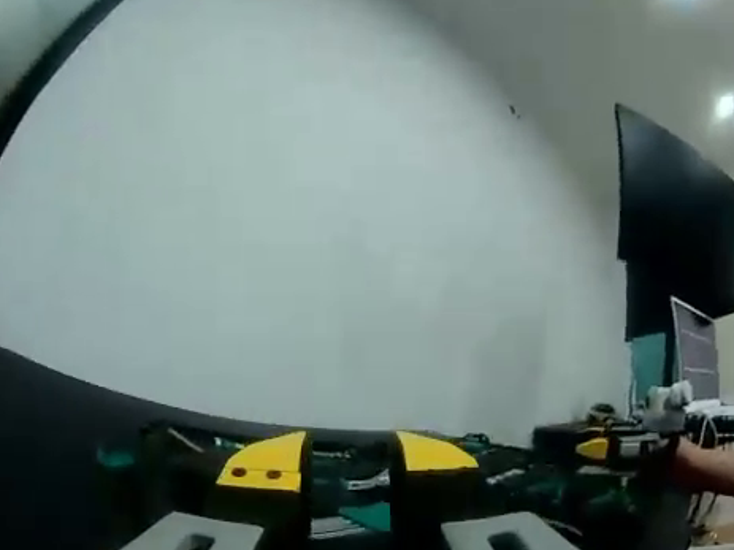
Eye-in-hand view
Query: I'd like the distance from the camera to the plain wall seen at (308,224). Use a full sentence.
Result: Seen from the camera, the plain wall seen at (308,224) lies at a depth of 72.5 cm.
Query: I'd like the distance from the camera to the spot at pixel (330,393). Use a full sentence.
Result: Seen from the camera, the spot at pixel (330,393) lies at a depth of 70.1 cm.
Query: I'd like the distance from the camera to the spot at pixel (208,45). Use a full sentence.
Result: Seen from the camera, the spot at pixel (208,45) lies at a depth of 62.0 cm.
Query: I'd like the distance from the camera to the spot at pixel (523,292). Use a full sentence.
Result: Seen from the camera, the spot at pixel (523,292) lies at a depth of 123.6 cm.
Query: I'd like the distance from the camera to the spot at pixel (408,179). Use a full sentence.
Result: Seen from the camera, the spot at pixel (408,179) lies at a depth of 93.2 cm.
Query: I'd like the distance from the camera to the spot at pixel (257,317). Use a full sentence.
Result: Seen from the camera, the spot at pixel (257,317) lies at a depth of 63.1 cm.
